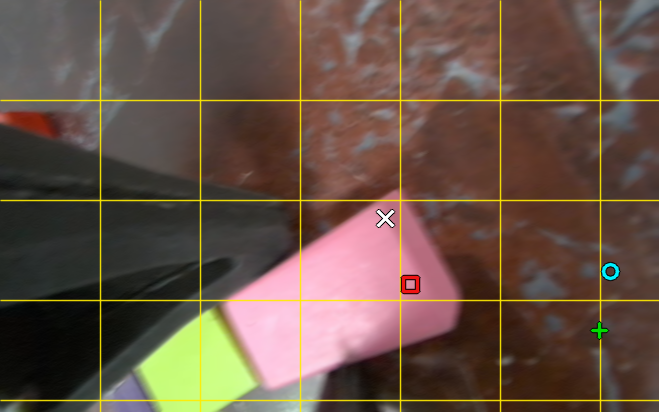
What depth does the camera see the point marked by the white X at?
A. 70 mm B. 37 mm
A. 70 mm

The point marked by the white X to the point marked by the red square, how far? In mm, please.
14 mm

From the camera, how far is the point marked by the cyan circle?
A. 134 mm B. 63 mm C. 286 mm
B. 63 mm

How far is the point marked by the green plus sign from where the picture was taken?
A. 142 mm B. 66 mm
B. 66 mm

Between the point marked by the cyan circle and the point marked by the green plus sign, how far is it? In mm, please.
13 mm

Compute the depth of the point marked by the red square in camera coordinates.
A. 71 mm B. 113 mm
A. 71 mm

